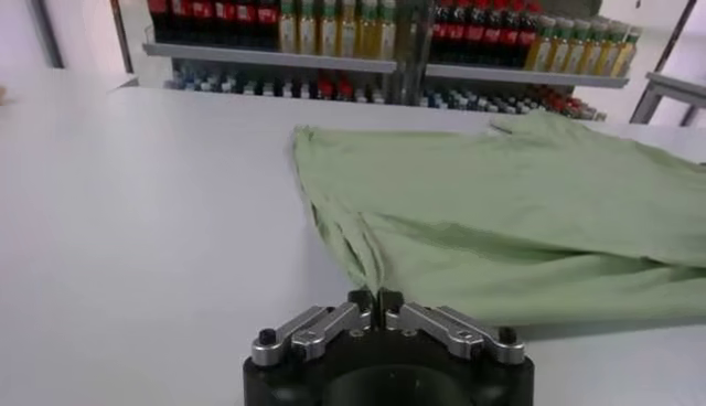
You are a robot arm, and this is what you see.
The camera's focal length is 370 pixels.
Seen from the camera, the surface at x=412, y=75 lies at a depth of 127.2 centimeters.
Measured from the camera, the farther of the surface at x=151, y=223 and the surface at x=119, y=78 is the surface at x=119, y=78.
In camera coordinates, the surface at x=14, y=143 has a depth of 38.4 centimeters.
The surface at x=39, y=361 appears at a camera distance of 19.4 centimeters.
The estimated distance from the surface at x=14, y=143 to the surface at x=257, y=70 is 123.5 centimeters.
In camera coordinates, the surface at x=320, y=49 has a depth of 131.5 centimeters.
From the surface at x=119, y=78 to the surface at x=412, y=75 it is 93.1 centimeters.
